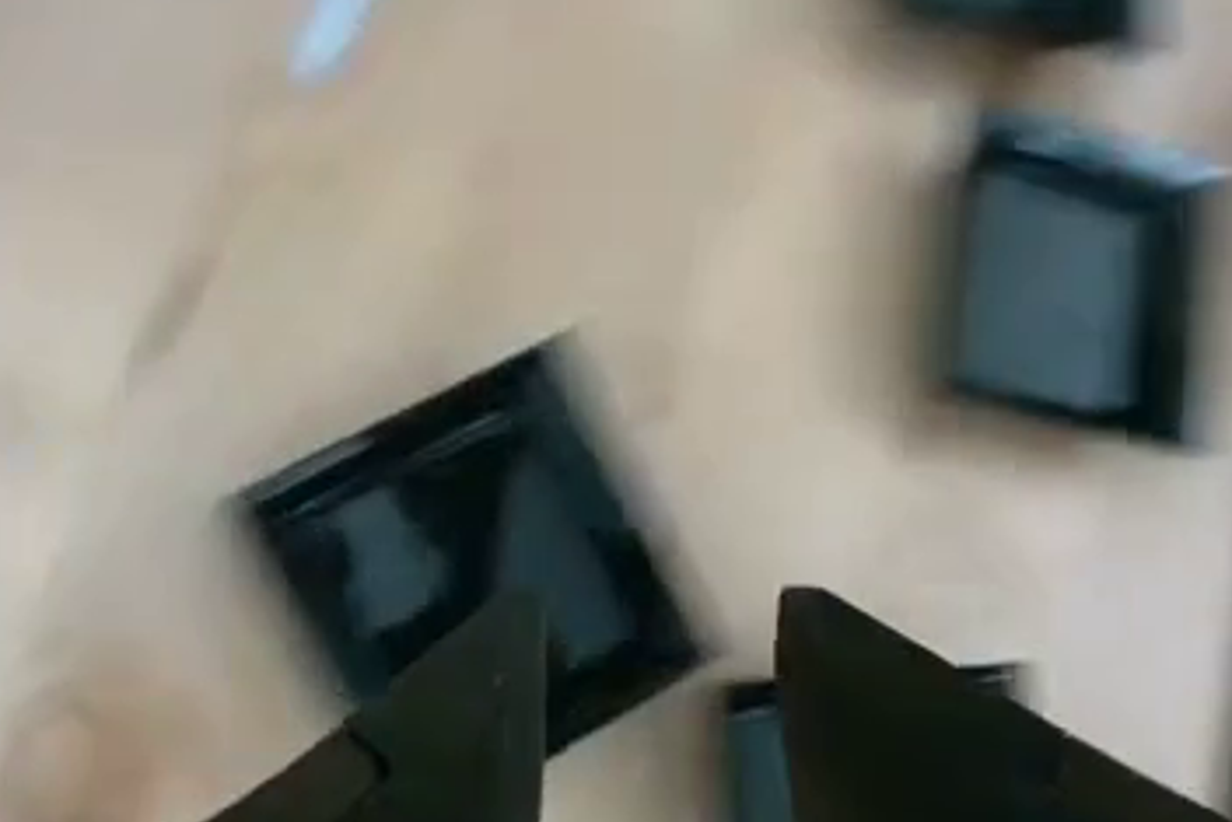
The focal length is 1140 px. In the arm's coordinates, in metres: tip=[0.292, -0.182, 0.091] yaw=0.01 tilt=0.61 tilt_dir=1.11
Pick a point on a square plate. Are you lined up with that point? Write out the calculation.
Square plate: pixel (467, 543)
Going straight down, the gripper lands at: (414, 647)
Offset right in the picture: about 0.007 m
Offset up in the picture: about 0.018 m
Picture right, in the arm's axes = (cos(yaw), sin(yaw)) = (cos(0.01), sin(0.01)) = (1.000, 0.010)
Picture up, in the arm's axes = (-sin(yaw), cos(yaw)) = (-0.010, 1.000)
Move = offset right * picture right + offset up * picture up = 0.007 * (1.000, 0.010) + 0.018 * (-0.010, 1.000) = (0.007, 0.018) m
Target = tip + move = (0.292, -0.182) + (0.007, 0.018) = (0.299, -0.164) m
Distance to move = sqrt(0.007^2 + 0.018^2) = 0.019 m
Lined up (within 0.02 m)? 0.019 < 0.02, so yes
